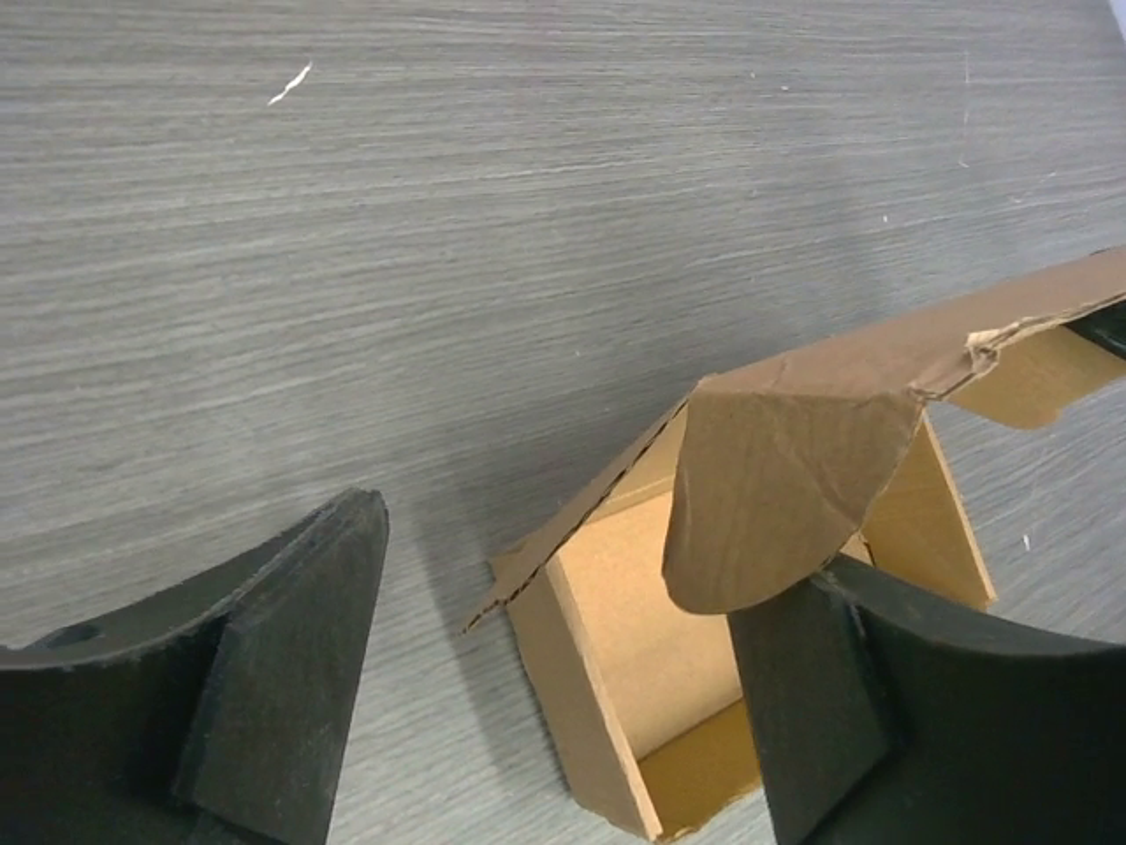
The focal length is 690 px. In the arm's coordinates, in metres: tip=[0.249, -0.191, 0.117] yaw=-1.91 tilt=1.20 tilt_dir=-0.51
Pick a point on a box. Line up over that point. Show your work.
Box: at (799, 456)
Where the gripper would land: (431, 555)
Error right in the image ≈ 0.011 m
Error up in the image ≈ -0.001 m
Image right, in the arm's axes = (cos(yaw), sin(yaw)) = (cos(-1.91), sin(-1.91)) = (-0.333, -0.943)
Image up, in the arm's axes = (-sin(yaw), cos(yaw)) = (0.943, -0.333)
Move = error right · image right + error up · image up = 0.011 · (-0.333, -0.943) + (-0.001) · (0.943, -0.333) = (-0.005, -0.010) m
Goal = tip + move = (0.249, -0.191) + (-0.005, -0.010) = (0.244, -0.201) m
Length of the move = √((-0.005)² + (-0.010)²) = 0.011 m
Lined up to begin with (within 0.02 m)? 0.011 < 0.02, so yes
